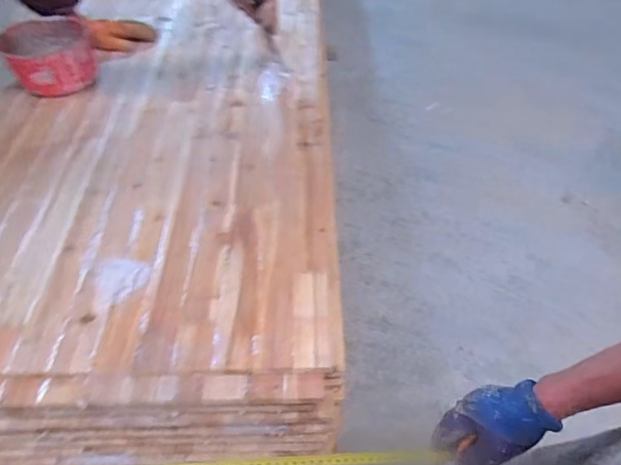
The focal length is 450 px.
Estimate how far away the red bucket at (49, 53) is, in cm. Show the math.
Edges: (3, 59), (97, 59)
Actual size: about 21.5 cm
Size in pixels = 97 - 3 = 94 px
Depth = focal length * actual size / size in pixels = 450 * 21.5 / 94 = 102.9 cm
